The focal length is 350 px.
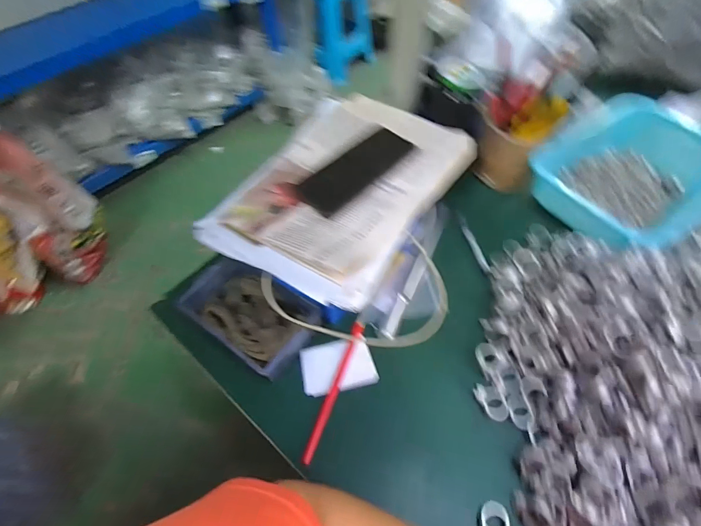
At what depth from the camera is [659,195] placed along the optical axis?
517mm

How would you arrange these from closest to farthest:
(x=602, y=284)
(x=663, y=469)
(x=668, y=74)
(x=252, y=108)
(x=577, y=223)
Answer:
1. (x=663, y=469)
2. (x=602, y=284)
3. (x=577, y=223)
4. (x=668, y=74)
5. (x=252, y=108)

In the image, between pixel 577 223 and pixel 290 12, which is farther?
pixel 290 12

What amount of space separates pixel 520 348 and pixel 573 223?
210mm

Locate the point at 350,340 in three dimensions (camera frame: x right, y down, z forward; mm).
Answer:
(0, 94, 426)

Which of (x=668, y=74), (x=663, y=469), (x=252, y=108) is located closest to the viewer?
(x=663, y=469)

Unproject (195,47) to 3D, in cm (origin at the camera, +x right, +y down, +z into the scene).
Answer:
(-68.8, -95.9, 155.7)

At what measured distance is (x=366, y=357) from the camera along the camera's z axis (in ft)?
1.389

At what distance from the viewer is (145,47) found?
142.4 centimetres

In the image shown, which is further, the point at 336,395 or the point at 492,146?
the point at 492,146

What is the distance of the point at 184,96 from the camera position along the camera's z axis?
5.292ft

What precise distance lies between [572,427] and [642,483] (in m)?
0.063

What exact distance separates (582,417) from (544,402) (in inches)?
1.39

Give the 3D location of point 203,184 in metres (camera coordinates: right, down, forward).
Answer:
(-0.764, -0.407, 1.815)

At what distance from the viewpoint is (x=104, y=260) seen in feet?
5.062

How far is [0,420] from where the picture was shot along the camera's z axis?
3.304ft

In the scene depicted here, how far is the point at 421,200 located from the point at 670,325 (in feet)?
0.932

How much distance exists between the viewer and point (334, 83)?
193.7 centimetres

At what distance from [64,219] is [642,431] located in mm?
1650

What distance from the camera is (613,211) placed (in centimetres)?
51.8

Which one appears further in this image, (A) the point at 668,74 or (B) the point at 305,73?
(B) the point at 305,73

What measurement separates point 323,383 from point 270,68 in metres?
1.786

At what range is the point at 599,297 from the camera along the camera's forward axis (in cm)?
39.6
